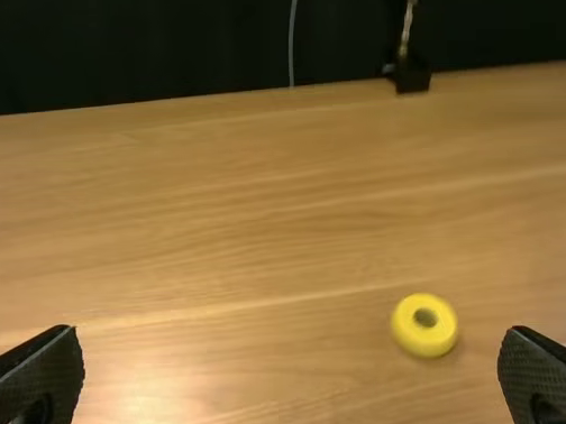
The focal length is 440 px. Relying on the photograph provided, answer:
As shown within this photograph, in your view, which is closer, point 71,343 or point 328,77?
point 71,343

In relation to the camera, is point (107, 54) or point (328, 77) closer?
point (107, 54)

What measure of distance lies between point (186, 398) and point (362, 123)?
0.375 metres

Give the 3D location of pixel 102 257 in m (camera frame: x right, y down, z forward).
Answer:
(-0.163, 0.041, 0.398)

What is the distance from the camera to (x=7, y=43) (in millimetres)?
576

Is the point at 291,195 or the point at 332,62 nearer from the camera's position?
the point at 291,195

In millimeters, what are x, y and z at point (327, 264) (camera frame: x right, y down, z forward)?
(39, 46, 389)

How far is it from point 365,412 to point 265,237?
0.576ft

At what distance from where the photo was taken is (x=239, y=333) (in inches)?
13.46

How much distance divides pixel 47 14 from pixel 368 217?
48.8cm

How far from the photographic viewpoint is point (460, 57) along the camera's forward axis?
70.2 cm

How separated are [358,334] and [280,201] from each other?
0.162 meters

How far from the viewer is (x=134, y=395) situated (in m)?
0.309

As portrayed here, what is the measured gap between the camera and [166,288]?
1.222ft

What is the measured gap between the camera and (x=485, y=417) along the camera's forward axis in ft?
0.963

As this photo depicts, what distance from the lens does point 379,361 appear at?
323mm

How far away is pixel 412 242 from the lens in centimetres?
40.5

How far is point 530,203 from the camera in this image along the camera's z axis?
0.439 m

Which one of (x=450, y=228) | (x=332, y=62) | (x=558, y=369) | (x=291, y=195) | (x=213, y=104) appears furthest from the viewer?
(x=332, y=62)

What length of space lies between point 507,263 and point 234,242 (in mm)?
244

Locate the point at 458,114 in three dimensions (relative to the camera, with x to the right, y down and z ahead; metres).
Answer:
(0.225, -0.125, 0.557)

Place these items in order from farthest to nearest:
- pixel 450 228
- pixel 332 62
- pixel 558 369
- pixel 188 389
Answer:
pixel 332 62 → pixel 450 228 → pixel 188 389 → pixel 558 369

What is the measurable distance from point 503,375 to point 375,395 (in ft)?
0.806
